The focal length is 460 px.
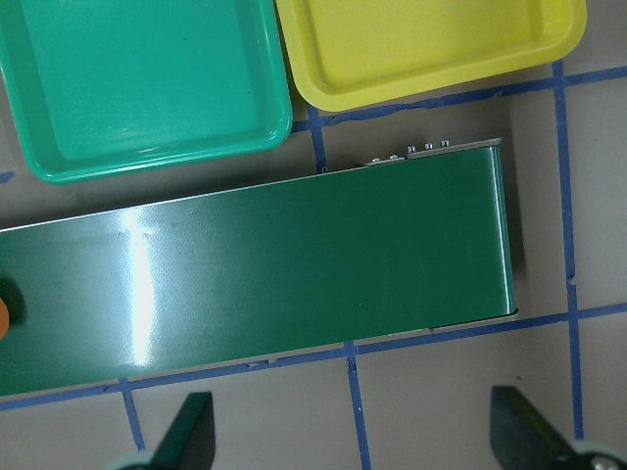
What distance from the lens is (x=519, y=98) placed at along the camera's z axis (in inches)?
17.17

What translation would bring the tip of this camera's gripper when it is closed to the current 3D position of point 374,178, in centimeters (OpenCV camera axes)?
(3.7, -10.5, 21.9)

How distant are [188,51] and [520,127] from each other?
0.325 metres

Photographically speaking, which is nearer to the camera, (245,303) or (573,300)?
(245,303)

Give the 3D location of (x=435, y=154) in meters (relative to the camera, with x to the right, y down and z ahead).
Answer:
(0.099, -0.067, 0.376)

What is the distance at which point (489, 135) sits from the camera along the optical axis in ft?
1.452

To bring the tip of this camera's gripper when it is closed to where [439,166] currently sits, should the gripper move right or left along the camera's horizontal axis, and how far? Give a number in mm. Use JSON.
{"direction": "right", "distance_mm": 91}

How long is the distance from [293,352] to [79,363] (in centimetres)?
20.1

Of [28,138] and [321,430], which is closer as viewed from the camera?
[28,138]

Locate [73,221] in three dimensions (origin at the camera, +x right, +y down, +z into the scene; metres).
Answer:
(-0.205, -0.011, 0.386)

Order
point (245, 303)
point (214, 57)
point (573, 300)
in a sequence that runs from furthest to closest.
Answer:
point (573, 300), point (214, 57), point (245, 303)

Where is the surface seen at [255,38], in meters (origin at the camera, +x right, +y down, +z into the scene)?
(-0.056, -0.181, 0.420)

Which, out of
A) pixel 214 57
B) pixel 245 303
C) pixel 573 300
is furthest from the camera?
pixel 573 300

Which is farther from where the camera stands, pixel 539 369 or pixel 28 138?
pixel 539 369

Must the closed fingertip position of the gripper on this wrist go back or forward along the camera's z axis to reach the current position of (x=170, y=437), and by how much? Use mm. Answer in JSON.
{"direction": "back", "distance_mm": 43}

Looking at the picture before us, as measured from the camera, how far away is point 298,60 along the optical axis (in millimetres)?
402

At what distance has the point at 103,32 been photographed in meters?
0.422

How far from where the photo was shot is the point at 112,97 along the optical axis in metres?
0.433

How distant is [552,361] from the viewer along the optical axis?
1.597ft

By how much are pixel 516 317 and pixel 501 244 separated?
5.05 inches

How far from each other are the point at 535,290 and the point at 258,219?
0.298 m

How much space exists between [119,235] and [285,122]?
0.176m

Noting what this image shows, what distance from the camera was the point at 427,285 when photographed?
395 mm

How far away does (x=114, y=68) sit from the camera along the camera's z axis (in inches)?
16.84

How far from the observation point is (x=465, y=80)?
0.406 meters

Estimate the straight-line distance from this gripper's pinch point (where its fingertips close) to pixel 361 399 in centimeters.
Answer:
35.5

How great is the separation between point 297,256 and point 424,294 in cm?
11.6
